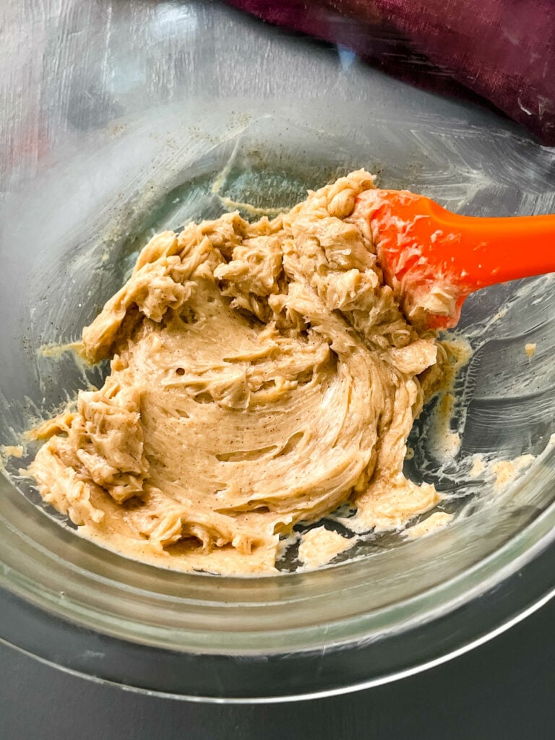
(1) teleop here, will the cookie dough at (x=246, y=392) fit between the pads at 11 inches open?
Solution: yep
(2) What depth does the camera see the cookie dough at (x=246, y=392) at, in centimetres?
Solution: 32.4
